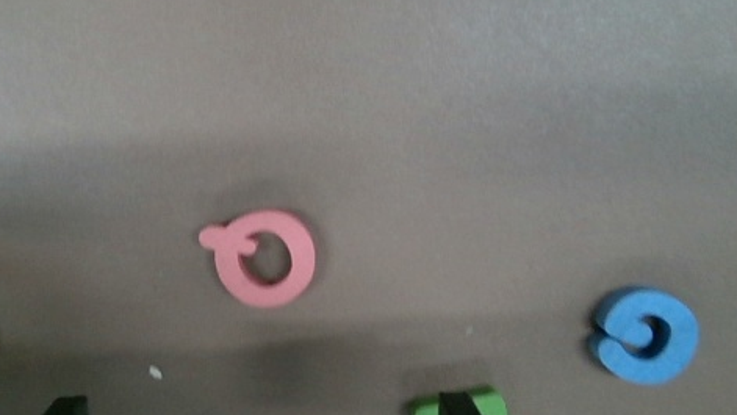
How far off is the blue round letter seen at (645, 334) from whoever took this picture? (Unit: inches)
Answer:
7.8 in
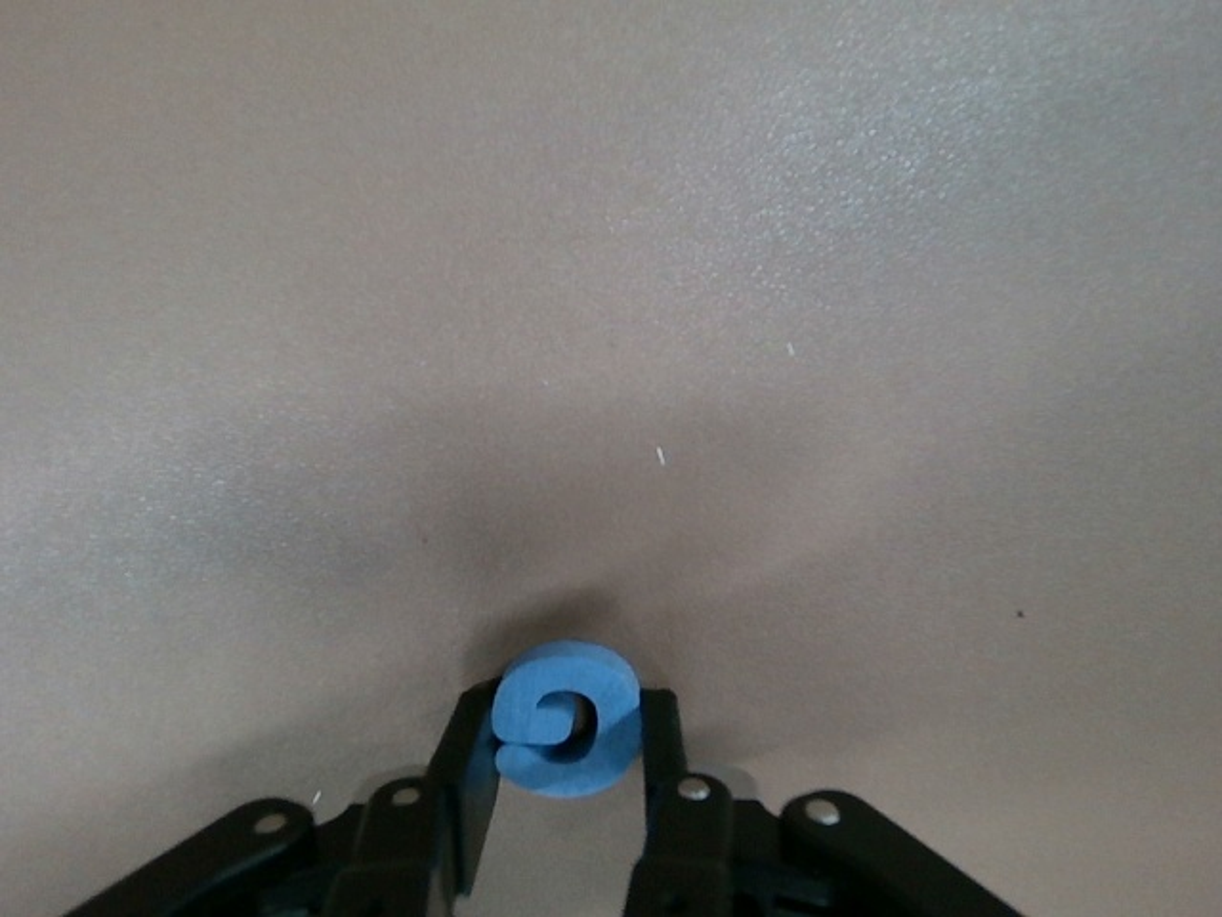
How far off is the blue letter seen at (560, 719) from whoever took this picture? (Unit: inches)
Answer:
5.9 in
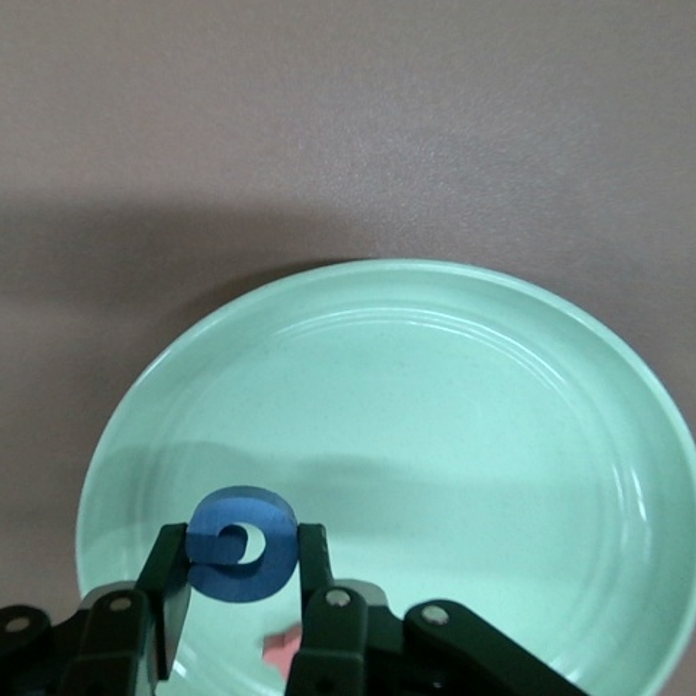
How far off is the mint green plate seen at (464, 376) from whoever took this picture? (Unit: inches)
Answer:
7.2 in
